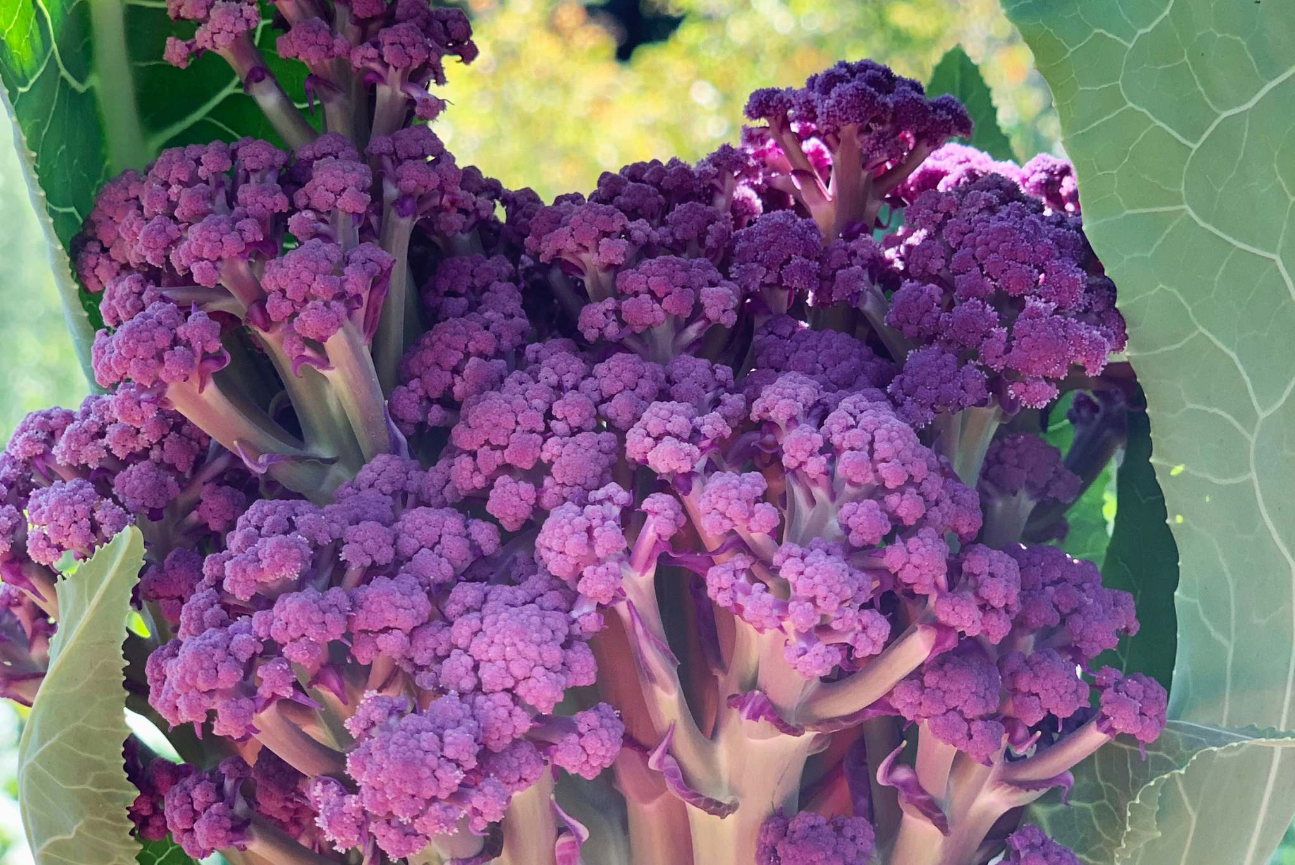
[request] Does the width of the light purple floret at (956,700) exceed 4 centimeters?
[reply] no
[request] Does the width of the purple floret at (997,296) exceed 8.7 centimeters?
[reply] no
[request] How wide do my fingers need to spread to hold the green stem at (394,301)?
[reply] about 0.5 centimeters
